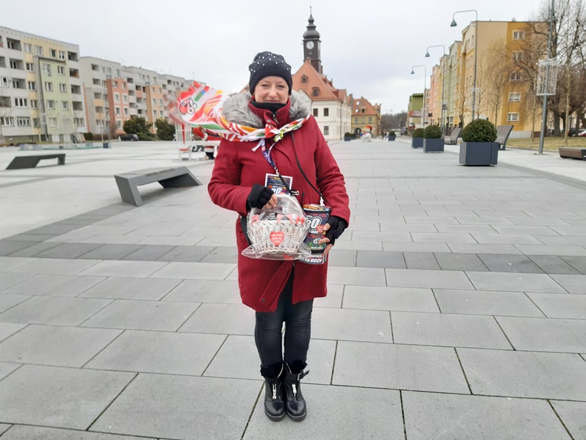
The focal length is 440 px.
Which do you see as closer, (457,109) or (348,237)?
(348,237)

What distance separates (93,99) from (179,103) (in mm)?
70842

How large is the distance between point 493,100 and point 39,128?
59005mm

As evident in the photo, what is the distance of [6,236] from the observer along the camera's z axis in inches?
259

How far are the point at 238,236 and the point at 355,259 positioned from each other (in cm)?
315

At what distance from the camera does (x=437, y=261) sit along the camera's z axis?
5.03m

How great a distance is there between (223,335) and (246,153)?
1718 millimetres

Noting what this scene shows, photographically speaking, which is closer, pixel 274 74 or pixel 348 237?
pixel 274 74

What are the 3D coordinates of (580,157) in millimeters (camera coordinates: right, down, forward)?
(11470, -2474, 17641)

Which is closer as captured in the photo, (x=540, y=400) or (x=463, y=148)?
(x=540, y=400)

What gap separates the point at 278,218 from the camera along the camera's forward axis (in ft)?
6.32

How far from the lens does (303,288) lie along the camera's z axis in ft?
7.35

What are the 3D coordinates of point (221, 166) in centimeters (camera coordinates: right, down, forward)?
(-35, -26, 215)

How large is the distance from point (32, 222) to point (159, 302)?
480 cm

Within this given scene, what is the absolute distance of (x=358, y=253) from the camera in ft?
17.9

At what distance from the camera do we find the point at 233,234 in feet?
21.4

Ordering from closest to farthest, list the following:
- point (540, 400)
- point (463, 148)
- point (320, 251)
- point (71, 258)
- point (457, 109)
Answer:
point (320, 251)
point (540, 400)
point (71, 258)
point (463, 148)
point (457, 109)

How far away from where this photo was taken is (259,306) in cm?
221

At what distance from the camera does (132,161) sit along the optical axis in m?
21.8

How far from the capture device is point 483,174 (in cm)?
1341

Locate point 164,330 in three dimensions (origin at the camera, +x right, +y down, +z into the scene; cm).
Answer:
(-99, 85, 341)

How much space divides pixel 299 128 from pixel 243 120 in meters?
0.28

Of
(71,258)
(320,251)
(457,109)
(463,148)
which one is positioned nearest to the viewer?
(320,251)
